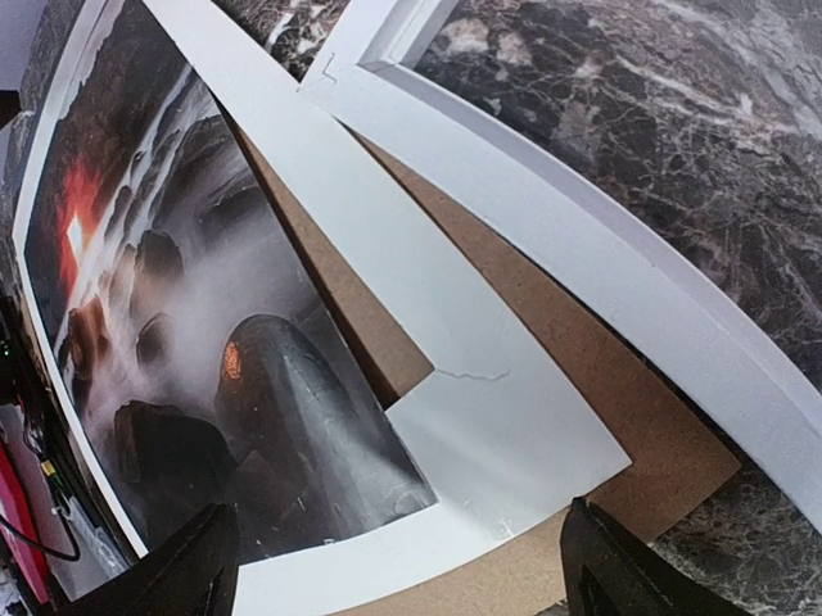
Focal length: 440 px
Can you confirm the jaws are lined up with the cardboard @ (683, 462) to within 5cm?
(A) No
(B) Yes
A
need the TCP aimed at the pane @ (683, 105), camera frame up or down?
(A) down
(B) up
B
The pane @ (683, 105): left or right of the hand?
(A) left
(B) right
B
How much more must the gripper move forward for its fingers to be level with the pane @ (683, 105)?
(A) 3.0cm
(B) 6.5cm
A
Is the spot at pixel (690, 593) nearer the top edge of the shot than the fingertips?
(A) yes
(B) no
B
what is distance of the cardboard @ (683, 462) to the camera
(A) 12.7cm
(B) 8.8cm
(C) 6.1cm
B
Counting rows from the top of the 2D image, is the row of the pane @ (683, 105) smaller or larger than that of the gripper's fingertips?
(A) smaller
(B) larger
A
